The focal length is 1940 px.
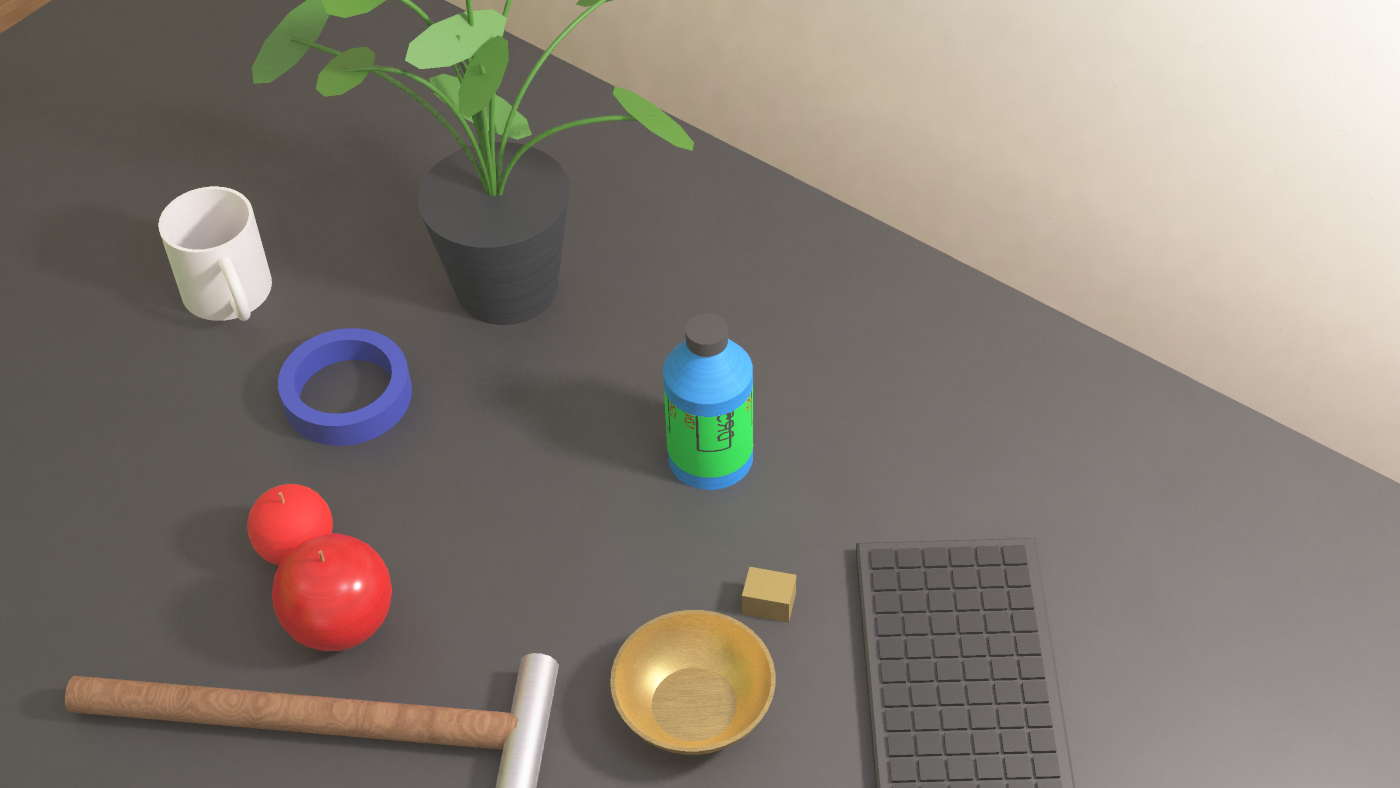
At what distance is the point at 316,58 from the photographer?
5.889ft

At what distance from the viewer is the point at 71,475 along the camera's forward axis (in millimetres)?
1484

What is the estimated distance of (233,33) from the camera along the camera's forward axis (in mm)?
1821

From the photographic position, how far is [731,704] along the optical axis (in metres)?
1.334

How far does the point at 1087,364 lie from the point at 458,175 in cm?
51.7

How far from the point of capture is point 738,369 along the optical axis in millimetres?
1388

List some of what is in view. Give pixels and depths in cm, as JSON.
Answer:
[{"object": "block", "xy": [769, 594], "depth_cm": 136.9}, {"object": "hammer", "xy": [346, 714], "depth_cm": 131.3}]

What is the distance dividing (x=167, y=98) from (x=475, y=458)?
1.722 feet

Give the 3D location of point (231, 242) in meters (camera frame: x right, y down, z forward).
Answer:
(-0.368, -0.119, 1.530)

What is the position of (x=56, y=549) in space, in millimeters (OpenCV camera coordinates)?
(-476, 115, 1439)

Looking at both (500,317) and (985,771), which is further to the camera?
(500,317)

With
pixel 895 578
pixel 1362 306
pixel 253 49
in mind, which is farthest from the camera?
pixel 253 49

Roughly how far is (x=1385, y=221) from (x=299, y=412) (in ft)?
2.807

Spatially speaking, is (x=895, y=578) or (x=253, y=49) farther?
(x=253, y=49)

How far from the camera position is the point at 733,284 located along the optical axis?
5.238ft

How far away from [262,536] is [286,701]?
130 mm

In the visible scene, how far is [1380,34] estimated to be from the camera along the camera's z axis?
1.415m

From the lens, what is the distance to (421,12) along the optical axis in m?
1.369
